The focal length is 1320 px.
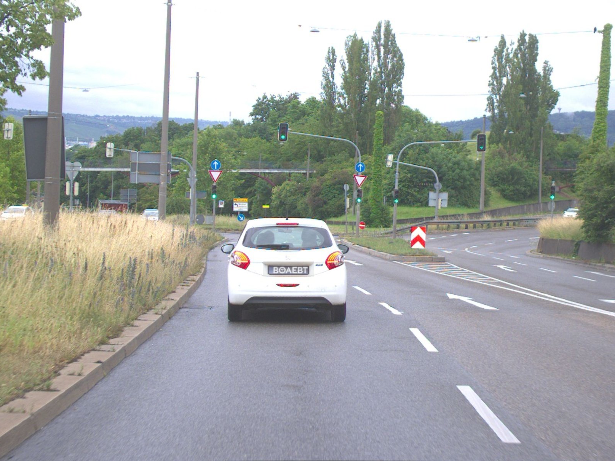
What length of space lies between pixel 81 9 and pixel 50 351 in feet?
50.2

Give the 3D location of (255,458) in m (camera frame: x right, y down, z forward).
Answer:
(-0.33, 1.41, 8.21)

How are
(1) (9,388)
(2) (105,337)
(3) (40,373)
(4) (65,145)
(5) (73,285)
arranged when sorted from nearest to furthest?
(1) (9,388), (3) (40,373), (2) (105,337), (5) (73,285), (4) (65,145)

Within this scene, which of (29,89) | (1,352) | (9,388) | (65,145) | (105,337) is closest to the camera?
(9,388)

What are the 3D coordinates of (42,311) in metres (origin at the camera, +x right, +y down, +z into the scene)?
(-2.71, 0.82, 13.50)

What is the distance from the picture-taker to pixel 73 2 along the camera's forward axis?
26.2 m

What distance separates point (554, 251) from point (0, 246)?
52.1m

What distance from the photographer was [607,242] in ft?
181

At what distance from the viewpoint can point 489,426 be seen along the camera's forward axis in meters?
9.66

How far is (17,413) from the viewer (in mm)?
8913

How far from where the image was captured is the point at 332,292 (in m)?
17.4

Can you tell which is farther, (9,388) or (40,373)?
(40,373)

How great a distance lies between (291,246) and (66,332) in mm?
4890

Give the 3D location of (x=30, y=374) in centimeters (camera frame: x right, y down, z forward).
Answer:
(-229, 119, 1091)

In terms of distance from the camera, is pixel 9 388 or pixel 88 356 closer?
pixel 9 388

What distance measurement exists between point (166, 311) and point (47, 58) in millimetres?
9900

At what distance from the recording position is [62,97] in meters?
32.1

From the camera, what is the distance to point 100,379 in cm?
1127

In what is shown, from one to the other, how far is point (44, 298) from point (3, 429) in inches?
286

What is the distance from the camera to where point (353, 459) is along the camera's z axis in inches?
328

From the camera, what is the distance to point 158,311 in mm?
18457

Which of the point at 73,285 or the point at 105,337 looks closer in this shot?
the point at 105,337

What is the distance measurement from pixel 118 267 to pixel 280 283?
3535 mm
